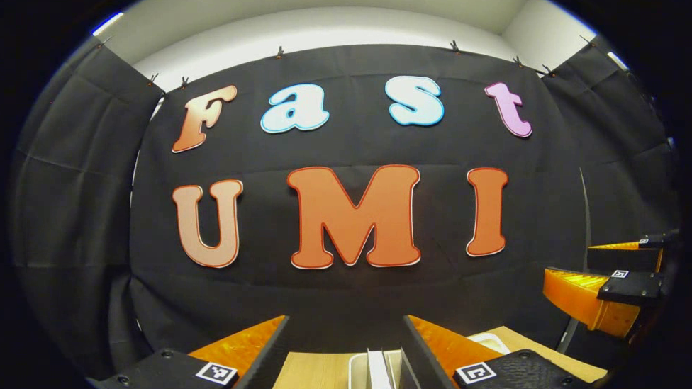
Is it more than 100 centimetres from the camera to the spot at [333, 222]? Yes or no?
No.

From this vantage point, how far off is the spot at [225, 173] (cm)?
~71.6 centimetres.

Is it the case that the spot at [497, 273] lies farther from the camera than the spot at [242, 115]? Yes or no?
No.

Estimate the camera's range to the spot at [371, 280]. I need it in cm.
~63.8 centimetres.

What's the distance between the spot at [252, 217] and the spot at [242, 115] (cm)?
~44.5 centimetres.

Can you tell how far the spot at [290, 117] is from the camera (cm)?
~74.1 centimetres.

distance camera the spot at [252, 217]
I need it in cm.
~68.0 centimetres.

